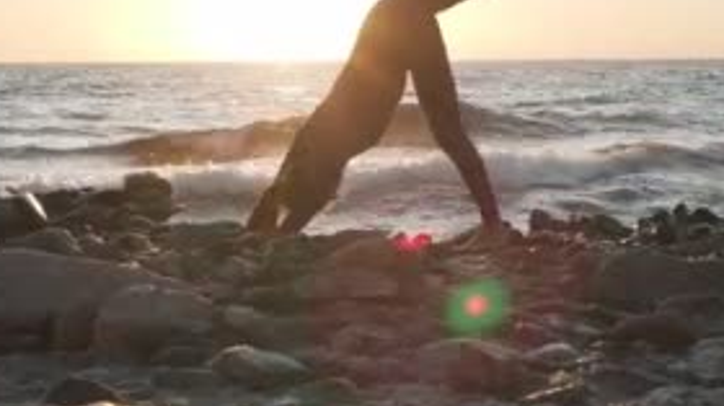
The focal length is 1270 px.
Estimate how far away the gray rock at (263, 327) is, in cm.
430.9
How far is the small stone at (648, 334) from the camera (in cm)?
418.4
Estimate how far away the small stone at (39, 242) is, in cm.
641.0
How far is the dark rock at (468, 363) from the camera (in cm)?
352.5
